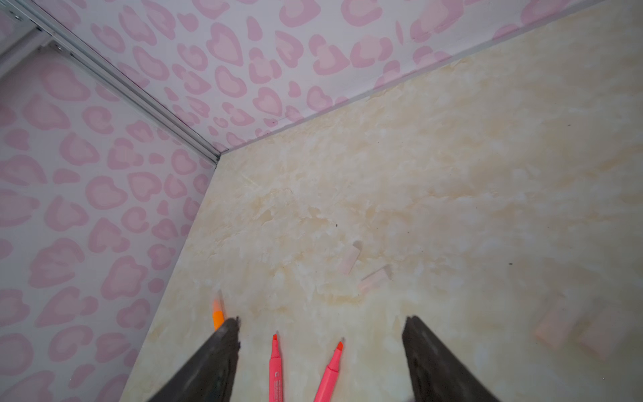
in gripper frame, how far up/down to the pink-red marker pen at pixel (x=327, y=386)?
down 7.2 inches

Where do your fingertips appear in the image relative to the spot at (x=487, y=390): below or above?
above

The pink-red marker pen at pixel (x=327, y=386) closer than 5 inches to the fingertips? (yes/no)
no

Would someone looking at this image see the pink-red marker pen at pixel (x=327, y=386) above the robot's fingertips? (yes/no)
no

